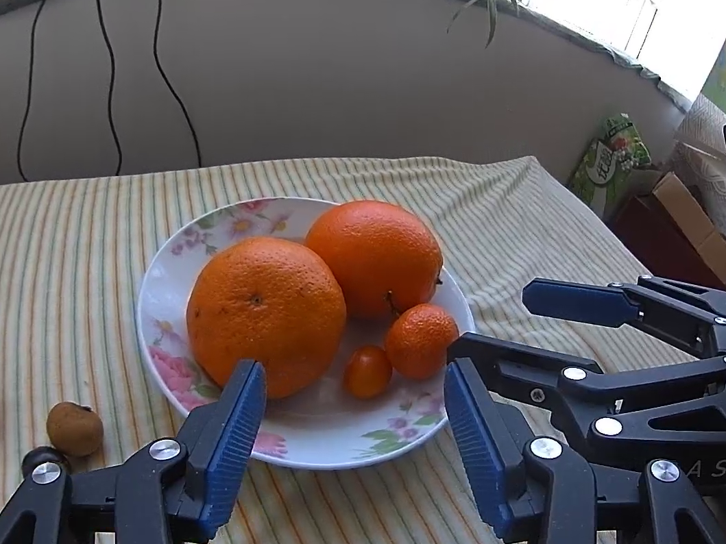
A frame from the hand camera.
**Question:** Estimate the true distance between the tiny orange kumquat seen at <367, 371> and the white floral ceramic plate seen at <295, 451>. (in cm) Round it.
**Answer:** 6

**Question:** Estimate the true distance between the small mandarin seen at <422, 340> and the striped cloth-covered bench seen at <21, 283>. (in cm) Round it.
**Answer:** 24

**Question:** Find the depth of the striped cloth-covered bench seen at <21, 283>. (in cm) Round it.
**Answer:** 20

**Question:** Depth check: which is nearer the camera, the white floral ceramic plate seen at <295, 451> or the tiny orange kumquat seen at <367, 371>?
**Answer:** white floral ceramic plate

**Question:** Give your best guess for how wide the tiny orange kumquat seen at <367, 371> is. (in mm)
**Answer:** 23

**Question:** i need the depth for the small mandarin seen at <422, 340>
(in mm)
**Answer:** 191

